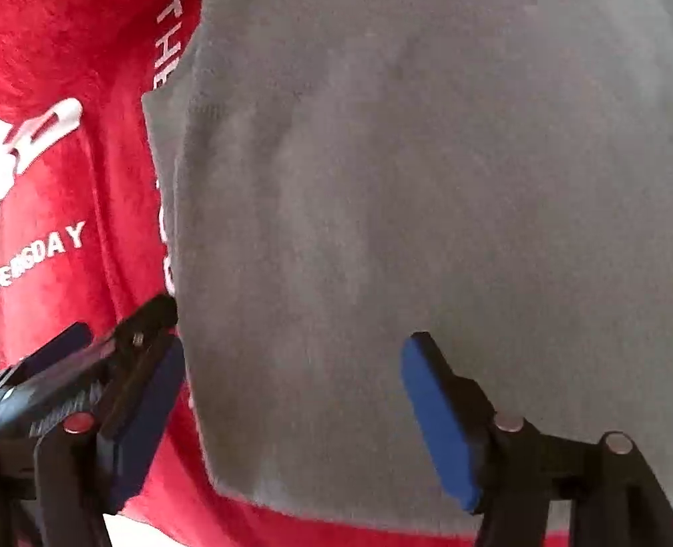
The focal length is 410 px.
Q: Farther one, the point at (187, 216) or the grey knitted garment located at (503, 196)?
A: It would be the point at (187, 216).
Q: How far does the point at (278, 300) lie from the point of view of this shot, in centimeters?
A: Estimated at 16.4 centimeters.
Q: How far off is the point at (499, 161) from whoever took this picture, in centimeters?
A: Estimated at 13.0 centimeters.
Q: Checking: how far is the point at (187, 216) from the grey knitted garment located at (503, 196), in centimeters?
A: I'd say 13.2 centimeters.
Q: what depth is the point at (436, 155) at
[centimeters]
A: I'd estimate 13.9 centimeters.
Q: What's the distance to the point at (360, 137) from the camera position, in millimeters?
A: Depth: 149 millimeters.
